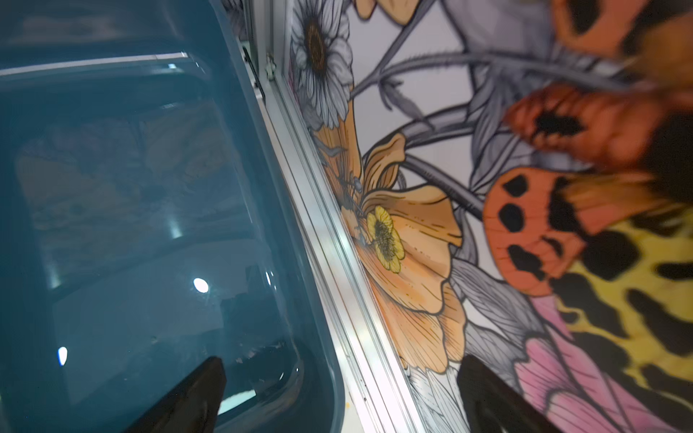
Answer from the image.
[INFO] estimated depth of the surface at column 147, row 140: 20.3 cm
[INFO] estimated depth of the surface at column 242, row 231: 21.3 cm
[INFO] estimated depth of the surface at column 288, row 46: 25.7 cm
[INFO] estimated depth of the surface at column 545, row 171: 9.0 cm
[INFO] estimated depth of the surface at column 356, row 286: 28.0 cm
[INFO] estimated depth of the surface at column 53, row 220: 18.3 cm
